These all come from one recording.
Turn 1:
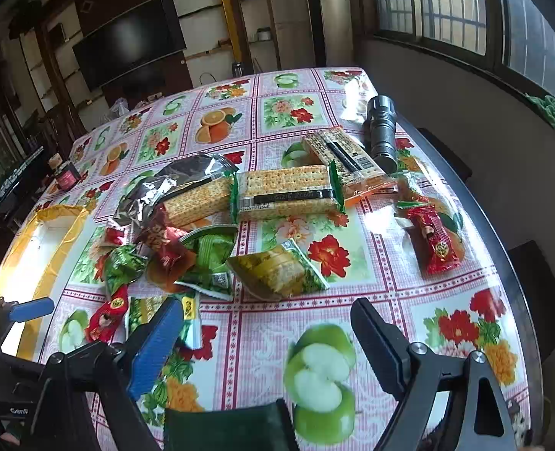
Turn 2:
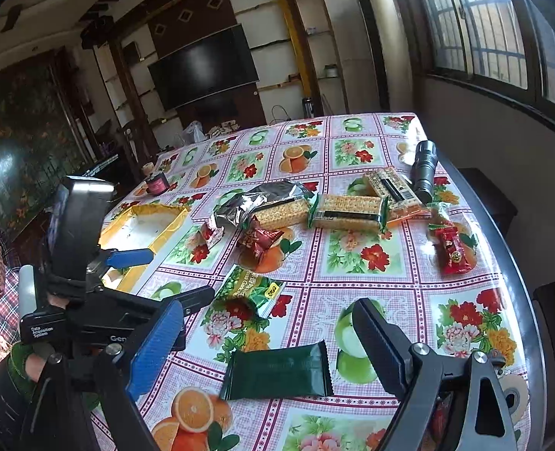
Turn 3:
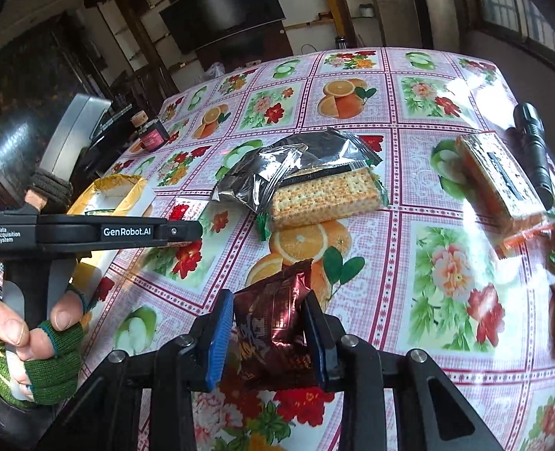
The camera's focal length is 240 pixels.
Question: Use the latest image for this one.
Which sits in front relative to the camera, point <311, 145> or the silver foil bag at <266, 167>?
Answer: the silver foil bag at <266, 167>

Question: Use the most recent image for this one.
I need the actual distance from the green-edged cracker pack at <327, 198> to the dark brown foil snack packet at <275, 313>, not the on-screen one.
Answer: 10.4 centimetres

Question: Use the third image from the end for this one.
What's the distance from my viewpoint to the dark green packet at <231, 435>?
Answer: 9.9 centimetres

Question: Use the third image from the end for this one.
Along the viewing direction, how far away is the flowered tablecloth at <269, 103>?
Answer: 36.2 centimetres

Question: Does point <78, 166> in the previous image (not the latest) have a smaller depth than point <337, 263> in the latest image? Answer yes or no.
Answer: no

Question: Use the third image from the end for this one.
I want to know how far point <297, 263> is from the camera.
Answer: 16.6 centimetres

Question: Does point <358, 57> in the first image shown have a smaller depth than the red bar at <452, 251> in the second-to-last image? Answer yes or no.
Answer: no

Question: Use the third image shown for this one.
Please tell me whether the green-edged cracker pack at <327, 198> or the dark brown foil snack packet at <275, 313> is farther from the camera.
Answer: the green-edged cracker pack

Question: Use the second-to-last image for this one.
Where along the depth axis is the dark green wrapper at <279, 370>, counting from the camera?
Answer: 17.2 centimetres

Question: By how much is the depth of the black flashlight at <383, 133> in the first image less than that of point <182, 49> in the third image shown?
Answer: 164.3 centimetres

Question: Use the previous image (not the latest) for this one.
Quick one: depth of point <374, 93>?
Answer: 179.8 centimetres

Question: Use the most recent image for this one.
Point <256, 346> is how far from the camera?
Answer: 9.7 centimetres

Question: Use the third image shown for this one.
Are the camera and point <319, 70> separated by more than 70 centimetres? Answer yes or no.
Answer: no

